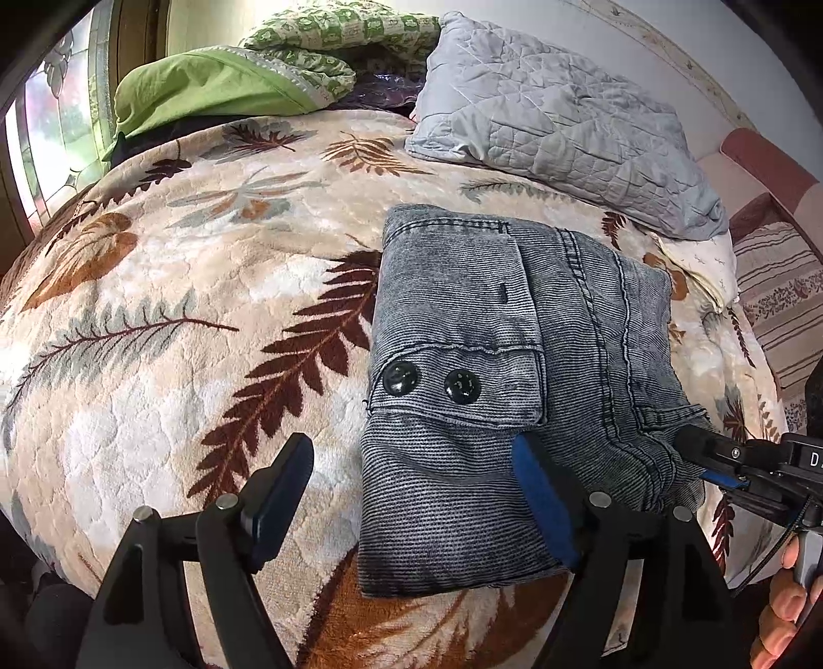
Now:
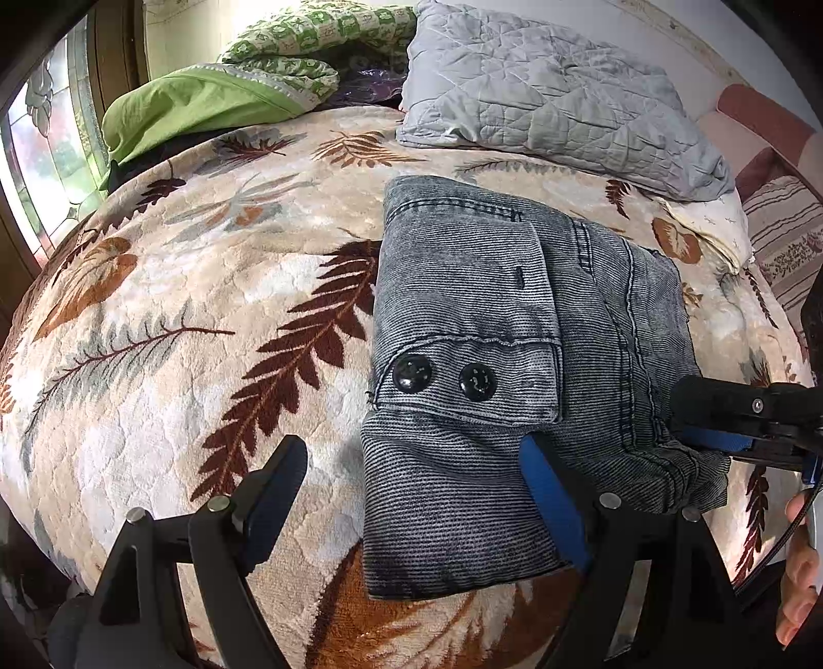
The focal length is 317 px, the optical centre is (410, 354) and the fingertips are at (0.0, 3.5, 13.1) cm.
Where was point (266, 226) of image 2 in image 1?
[274, 223]
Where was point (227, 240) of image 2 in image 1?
[234, 233]
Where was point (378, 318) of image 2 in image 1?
[374, 331]
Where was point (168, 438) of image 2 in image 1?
[165, 431]
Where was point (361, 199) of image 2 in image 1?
[368, 207]
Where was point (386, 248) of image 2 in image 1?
[383, 267]
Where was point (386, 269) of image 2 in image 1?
[382, 287]
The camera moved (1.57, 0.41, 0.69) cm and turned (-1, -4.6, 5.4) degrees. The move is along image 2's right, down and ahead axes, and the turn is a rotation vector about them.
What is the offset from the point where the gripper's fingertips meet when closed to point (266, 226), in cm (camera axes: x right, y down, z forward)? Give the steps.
In image 1: (274, 223)
Lens distortion: large, but it mostly cancels out here
Corrected for the turn = (274, 223) rotated by (1, 4.6, -5.4) degrees = (291, 233)
Shift in x = 291 - 266 = 25 px
Pixels from centre = 291 - 410 = -119 px
Depth = (focal length · move right - pixels from centre · move ahead) / shift = (317 · 1.57 - (-119) · 0.69) / 25 = (497.69 - (-82.11)) / 25 = 579.8 / 25 = 23.2 cm
Right of the camera ≈ -12.2 cm
Down from the camera ≈ -10.8 cm
Offset = (right, down, depth) - fingertips = (-12.2, -10.8, 23.2) - (0.0, 3.5, 13.1) = (-12.2, -14.3, 10.1) cm
Would the fingertips close on that exact spot? no
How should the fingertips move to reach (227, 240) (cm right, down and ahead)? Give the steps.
In image 1: (234, 233)
Lens distortion: large, but it mostly cancels out here
Corrected for the turn = (234, 233) rotated by (1, 4.6, -5.4) degrees = (255, 247)
Shift in x = 255 - 227 = 28 px
Pixels from centre = 255 - 410 = -155 px
Depth = (focal length · move right - pixels from centre · move ahead) / shift = (317 · 1.57 - (-155) · 0.69) / 28 = (497.69 - (-106.95)) / 28 = 604.64 / 28 = 21.6 cm
Right of the camera ≈ -15.0 cm
Down from the camera ≈ -9.3 cm
Offset = (right, down, depth) - fingertips = (-15.0, -9.3, 21.6) - (0.0, 3.5, 13.1) = (-15.0, -12.8, 8.5) cm
Would the fingertips close on that exact spot? no
